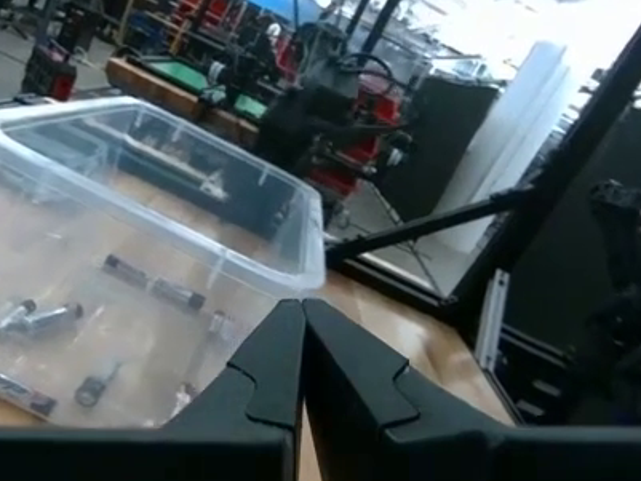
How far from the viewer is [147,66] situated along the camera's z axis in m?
1.781

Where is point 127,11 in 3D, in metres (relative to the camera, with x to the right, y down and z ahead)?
(-1.779, -2.104, 4.541)

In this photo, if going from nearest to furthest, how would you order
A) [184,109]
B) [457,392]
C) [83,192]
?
[83,192] < [457,392] < [184,109]

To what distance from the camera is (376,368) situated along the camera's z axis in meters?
0.075

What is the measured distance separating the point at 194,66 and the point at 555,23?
3.653m

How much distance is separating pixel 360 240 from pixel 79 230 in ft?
1.888

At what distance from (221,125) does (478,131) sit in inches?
140.02

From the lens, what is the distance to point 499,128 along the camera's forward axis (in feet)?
15.615

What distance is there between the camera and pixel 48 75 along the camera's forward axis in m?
3.255

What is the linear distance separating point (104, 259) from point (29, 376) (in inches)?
3.63

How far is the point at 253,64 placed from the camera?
1.806 meters

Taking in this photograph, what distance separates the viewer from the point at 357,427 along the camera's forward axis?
69 mm

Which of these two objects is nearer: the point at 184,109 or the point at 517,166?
the point at 184,109

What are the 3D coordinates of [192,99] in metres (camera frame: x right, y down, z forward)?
(-0.432, -0.473, 1.697)

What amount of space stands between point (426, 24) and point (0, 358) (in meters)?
5.109

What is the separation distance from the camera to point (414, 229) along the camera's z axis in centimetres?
77.5

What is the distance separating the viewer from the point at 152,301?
0.244 m

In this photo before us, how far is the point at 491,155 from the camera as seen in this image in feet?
15.808

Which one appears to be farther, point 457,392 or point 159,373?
point 457,392

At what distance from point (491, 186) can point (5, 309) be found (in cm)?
495.6

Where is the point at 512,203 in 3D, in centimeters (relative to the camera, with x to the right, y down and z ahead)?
(26.8, -5.2, 76.8)

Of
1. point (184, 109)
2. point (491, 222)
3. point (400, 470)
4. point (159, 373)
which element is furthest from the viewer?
point (184, 109)

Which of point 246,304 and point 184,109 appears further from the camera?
point 184,109
